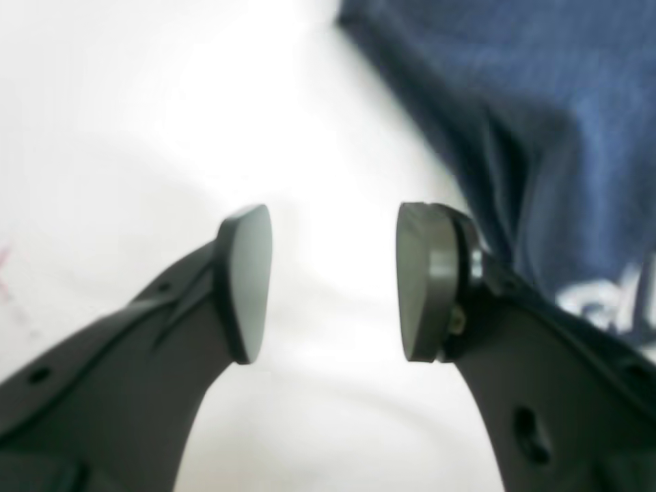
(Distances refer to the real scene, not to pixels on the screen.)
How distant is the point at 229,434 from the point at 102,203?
21.0cm

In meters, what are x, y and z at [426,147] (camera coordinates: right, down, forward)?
(0.053, -0.053, 0.198)

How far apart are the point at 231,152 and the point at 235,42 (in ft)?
0.222

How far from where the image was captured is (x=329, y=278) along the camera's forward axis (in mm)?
232

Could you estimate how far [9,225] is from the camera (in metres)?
0.356

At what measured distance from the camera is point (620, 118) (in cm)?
16.3

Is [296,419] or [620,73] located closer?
[620,73]

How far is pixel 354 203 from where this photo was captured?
219 millimetres

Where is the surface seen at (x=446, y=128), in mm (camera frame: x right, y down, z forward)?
(62, -62, 193)

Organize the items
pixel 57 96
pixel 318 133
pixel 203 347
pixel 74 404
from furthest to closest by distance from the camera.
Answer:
pixel 57 96, pixel 318 133, pixel 203 347, pixel 74 404

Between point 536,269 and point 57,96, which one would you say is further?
point 57,96

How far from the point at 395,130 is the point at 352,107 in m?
0.029

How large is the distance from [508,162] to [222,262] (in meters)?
0.158

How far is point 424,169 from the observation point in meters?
0.200

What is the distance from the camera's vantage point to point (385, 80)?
202mm

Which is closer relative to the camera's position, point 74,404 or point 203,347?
point 74,404

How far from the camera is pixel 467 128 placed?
0.189 metres

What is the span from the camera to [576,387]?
0.190 feet

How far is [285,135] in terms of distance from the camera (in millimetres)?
231

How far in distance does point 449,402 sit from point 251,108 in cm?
21.7

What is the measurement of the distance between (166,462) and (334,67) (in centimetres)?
20.3

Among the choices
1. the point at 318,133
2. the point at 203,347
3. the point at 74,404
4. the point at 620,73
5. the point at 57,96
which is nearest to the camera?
the point at 74,404

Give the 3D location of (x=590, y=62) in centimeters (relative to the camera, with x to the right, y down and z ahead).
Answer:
(12.0, -8.4, 16.4)
